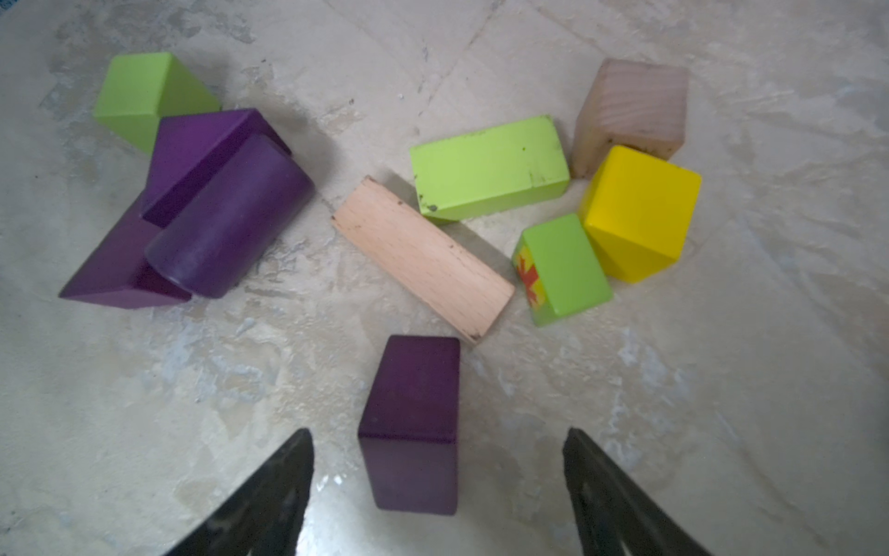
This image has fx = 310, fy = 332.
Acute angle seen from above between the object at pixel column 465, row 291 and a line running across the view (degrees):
38
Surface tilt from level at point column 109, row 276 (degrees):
17
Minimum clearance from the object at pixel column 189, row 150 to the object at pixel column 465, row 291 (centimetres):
3
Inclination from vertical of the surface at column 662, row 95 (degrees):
89
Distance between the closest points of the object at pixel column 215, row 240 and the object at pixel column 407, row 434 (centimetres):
6
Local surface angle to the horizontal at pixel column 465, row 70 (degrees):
0
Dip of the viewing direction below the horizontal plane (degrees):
75
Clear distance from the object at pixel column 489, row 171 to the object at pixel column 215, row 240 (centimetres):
4
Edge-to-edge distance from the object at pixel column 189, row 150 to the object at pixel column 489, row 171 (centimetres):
5
